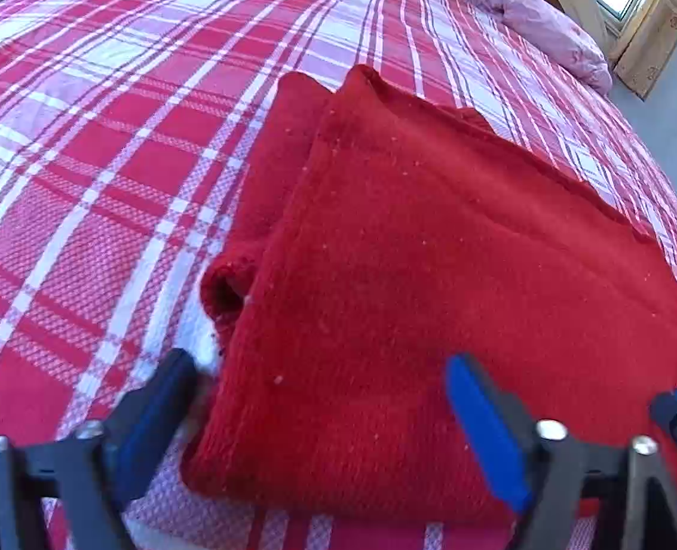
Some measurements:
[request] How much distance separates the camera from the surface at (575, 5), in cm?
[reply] 92.2 cm.
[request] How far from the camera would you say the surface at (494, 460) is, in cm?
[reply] 7.4 cm.
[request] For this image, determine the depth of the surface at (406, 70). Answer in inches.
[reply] 10.5 in.
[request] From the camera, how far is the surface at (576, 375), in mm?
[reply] 130 mm.
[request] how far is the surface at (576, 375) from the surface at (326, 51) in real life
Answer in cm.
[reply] 26.9 cm.
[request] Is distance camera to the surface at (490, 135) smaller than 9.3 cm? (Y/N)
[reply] N.
